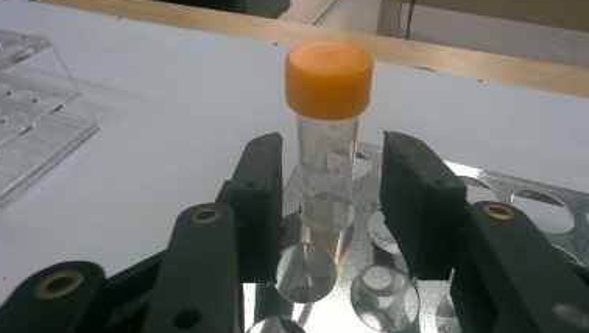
Tell me the distance from the viewpoint to pixel <117, 56>. In centimeters, please. Just the number. 33.8
Could you figure out which of pixel <287, 112> and pixel <331, 63> is farther away? pixel <287, 112>
How far away does pixel <198, 11> sit from the point where this was shot (centimeters)? Just the number. 46.1
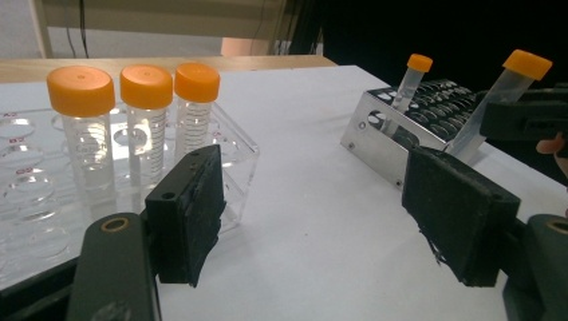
Tell me the distance from the viewpoint to pixel <109, 104>. In centimeters, please. Just the number. 11.2
Could you figure out which of pixel <303, 68> and pixel <170, 47> is farther away? pixel <170, 47>
How far away does pixel <387, 273> sit from the point where this was shot (centimeters)? Just the number. 22.8
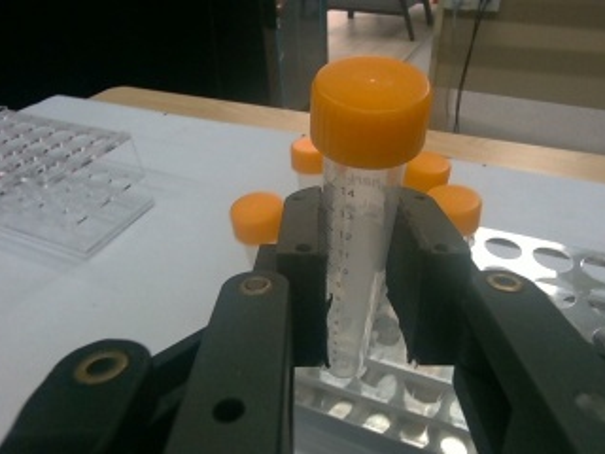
Tell me the distance from the viewpoint to pixel <227, 326>. In centimeters, please. Just the number. 6.4
Could you figure out which of pixel <78, 241> and pixel <560, 65> is farther away? pixel <560, 65>
How far away does pixel <17, 322> sit from the point where this was shot (centimeters)? Just the number. 28.7
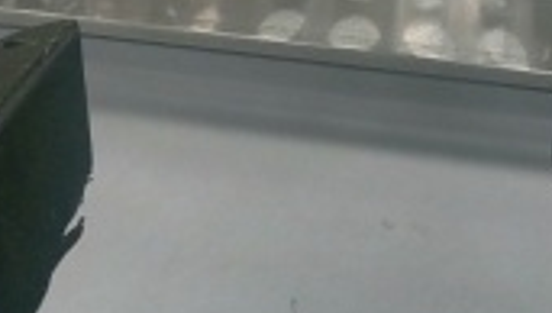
Tell me the distance from the viewpoint to pixel <498, 308>. In centimeters, please. Just the number. 14.8
Could you figure out which of pixel <489, 243> and pixel <385, 79> is farther away? pixel <385, 79>
How far away does pixel <243, 56> sit from the point where this was shot (centimeters)? Just the number. 18.4
